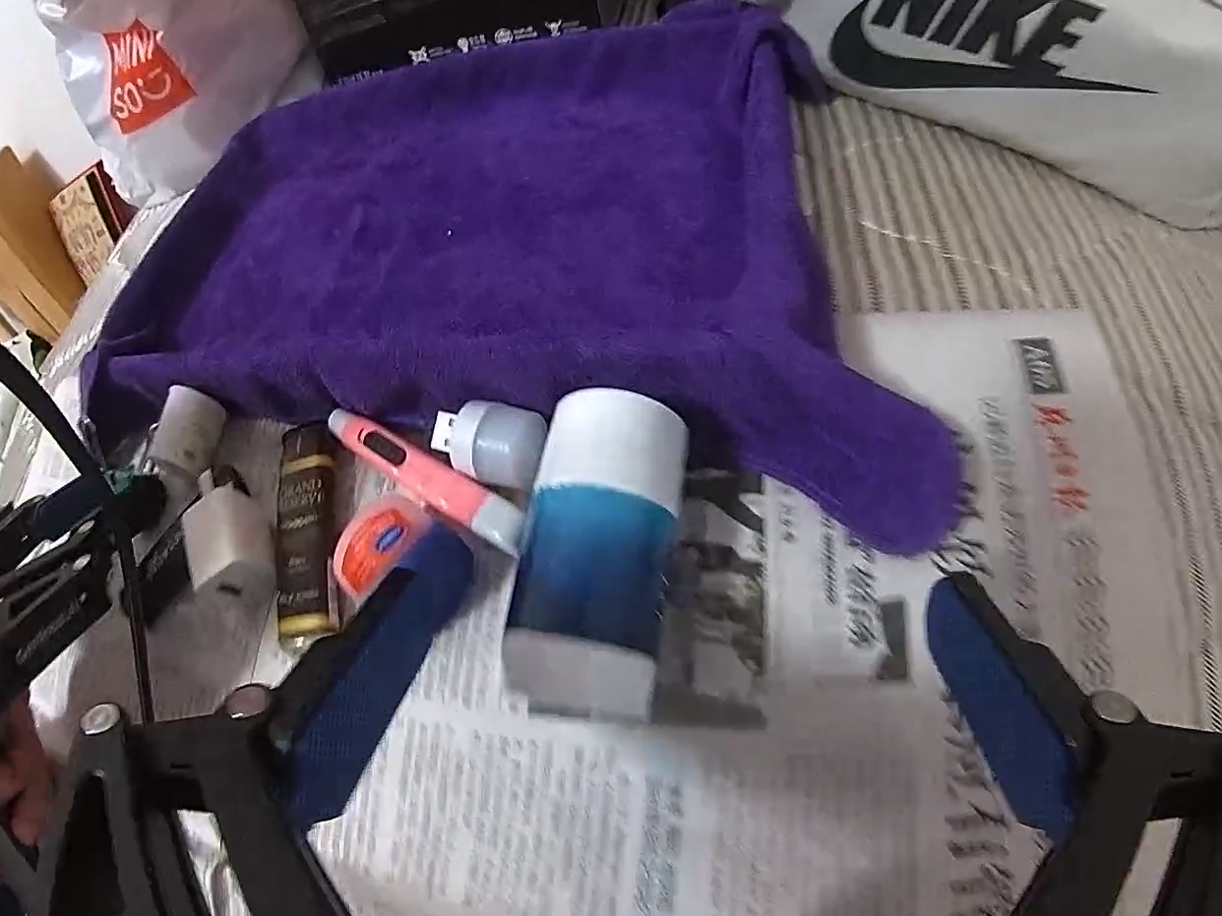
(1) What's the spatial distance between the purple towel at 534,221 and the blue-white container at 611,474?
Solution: 5.4 in
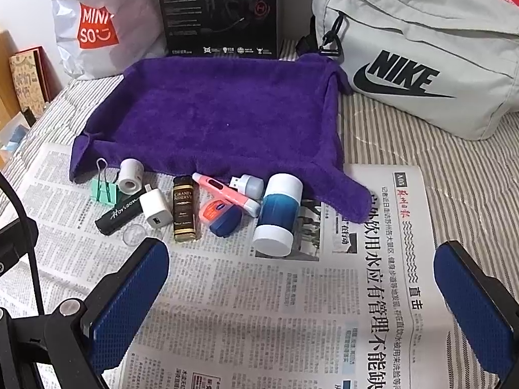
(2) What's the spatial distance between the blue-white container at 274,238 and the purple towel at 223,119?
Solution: 8.3 in
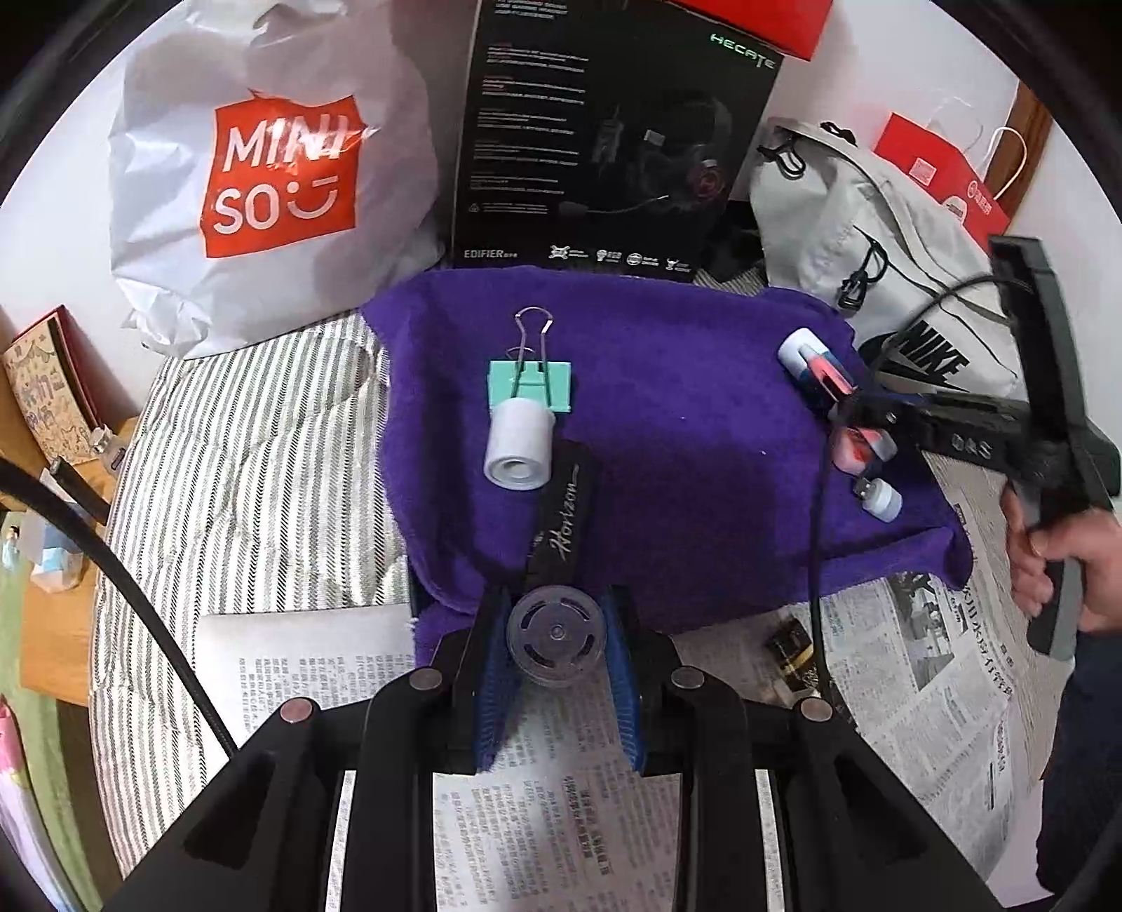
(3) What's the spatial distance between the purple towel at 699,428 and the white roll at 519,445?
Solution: 4.6 in
